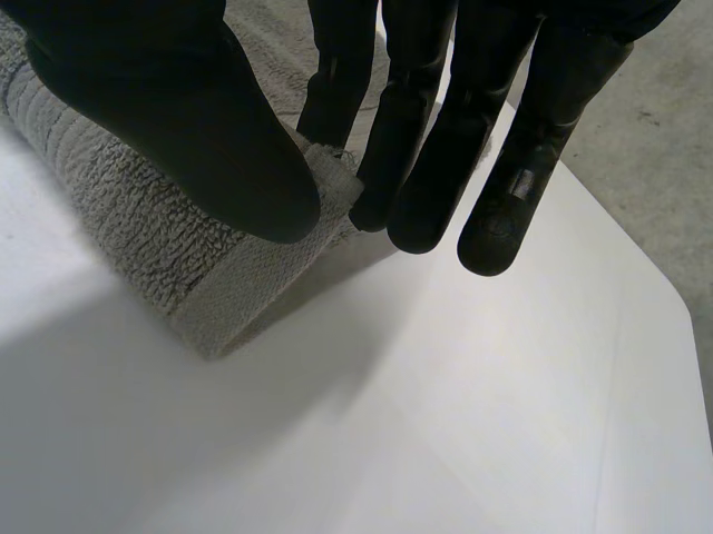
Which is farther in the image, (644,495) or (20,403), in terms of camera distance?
(644,495)

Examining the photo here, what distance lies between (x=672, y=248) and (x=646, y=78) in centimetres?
22.5

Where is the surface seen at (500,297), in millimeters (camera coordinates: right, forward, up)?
(94, 278, -22)

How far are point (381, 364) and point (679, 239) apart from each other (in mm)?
576

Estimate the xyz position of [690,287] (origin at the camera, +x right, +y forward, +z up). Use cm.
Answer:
(45.8, 59.0, -3.3)

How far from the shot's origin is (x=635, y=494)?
265 millimetres

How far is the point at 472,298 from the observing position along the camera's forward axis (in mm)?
253

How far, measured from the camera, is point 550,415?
9.65 inches

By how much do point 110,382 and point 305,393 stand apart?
0.211 ft

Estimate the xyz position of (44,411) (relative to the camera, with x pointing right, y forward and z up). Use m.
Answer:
(-0.082, 0.115, -0.039)

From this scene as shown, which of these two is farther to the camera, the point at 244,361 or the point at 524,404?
the point at 524,404

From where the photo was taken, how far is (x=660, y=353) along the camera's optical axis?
0.422 meters

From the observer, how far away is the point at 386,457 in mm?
168

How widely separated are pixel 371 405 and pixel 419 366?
1.42 inches

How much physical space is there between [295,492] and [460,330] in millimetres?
124

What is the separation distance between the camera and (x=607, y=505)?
9.51 inches

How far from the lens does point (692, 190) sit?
0.549m

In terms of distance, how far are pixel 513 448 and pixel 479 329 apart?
0.204 ft

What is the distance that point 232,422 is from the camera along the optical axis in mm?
141

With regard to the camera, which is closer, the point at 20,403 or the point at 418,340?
the point at 20,403

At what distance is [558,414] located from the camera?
25.1 cm

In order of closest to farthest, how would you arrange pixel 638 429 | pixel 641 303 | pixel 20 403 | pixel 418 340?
pixel 20 403 → pixel 418 340 → pixel 638 429 → pixel 641 303

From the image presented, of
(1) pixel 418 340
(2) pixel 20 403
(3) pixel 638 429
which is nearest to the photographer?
(2) pixel 20 403
